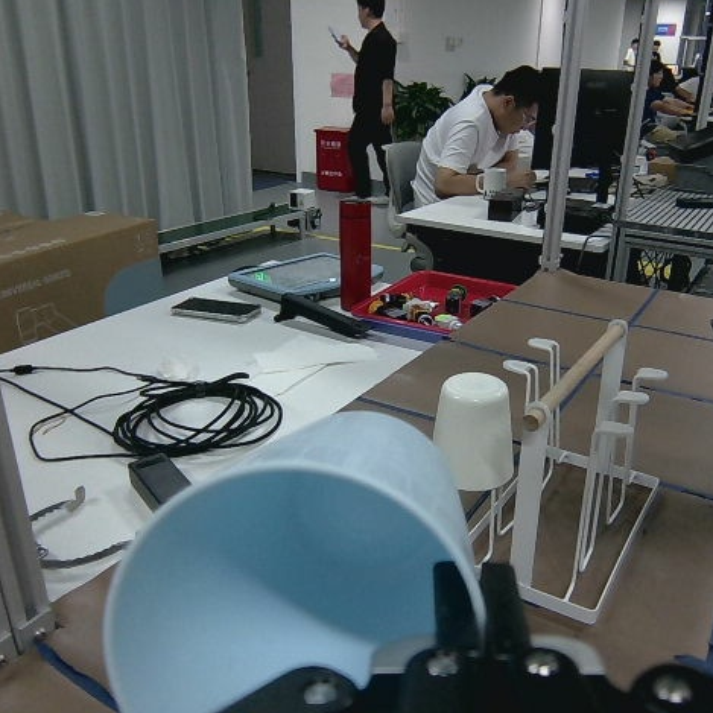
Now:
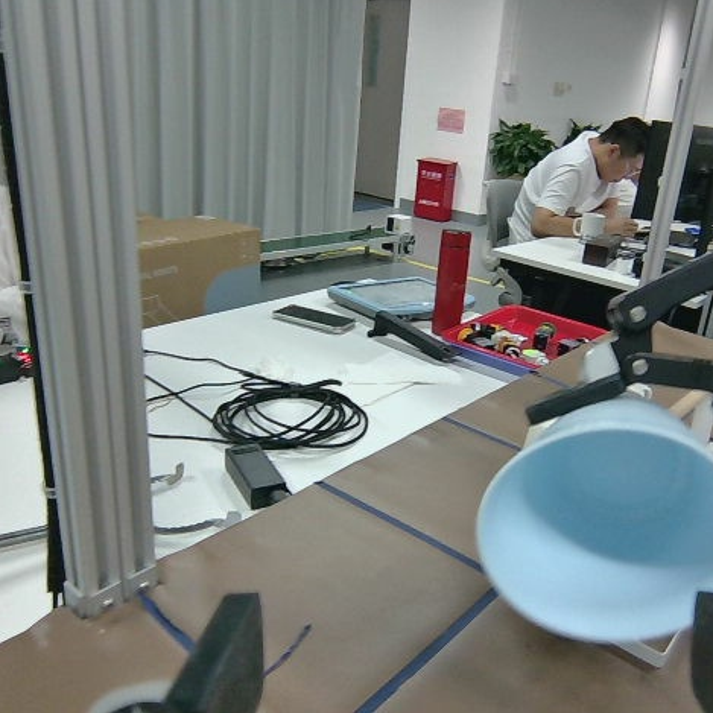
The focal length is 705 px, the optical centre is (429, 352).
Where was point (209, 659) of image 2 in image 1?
on the gripper
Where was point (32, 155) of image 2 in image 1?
out of view
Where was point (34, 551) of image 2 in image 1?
out of view
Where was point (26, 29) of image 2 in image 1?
out of view
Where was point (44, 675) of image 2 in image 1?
out of view
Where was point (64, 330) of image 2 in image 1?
out of view
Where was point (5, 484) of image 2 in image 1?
out of view
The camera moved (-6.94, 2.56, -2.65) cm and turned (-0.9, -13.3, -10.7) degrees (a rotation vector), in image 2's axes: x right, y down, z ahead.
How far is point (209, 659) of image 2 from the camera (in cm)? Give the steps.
Same point in image 1: it moves with the camera, so can't triangulate
Depth by eye ≈ 11.8 cm
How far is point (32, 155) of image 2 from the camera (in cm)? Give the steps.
Same point in image 1: out of view, so can't triangulate
Depth by eye ≈ 37.1 cm
